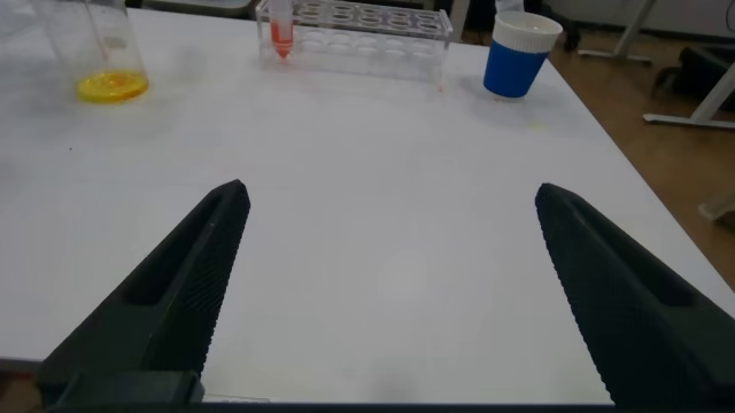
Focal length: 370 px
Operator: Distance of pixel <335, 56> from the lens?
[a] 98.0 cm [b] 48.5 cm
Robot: b
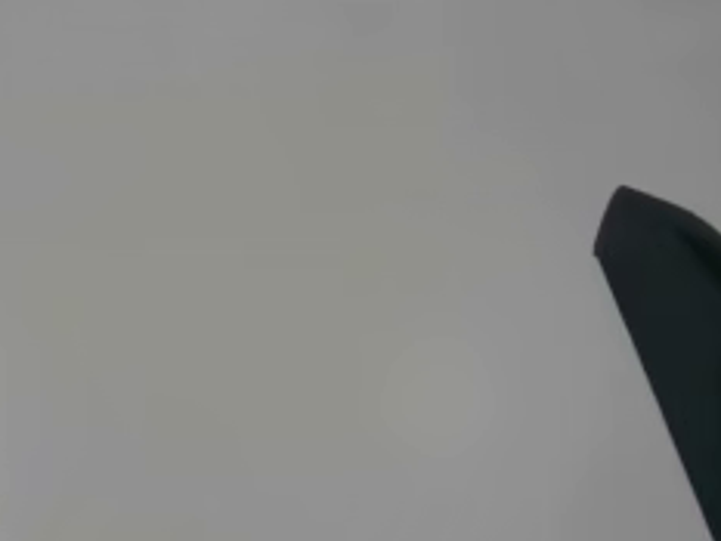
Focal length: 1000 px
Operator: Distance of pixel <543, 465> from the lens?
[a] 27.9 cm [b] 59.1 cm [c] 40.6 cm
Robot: a
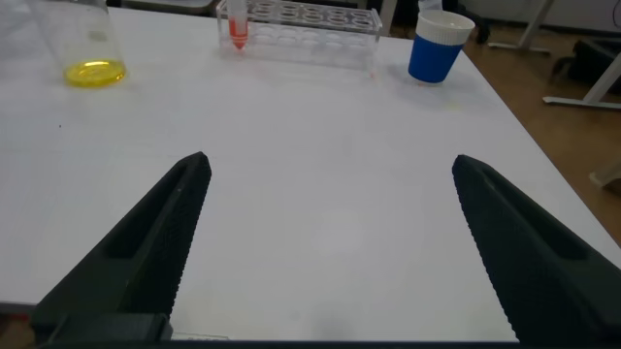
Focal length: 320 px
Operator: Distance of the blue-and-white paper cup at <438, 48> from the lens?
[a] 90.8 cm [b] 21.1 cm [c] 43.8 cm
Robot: c
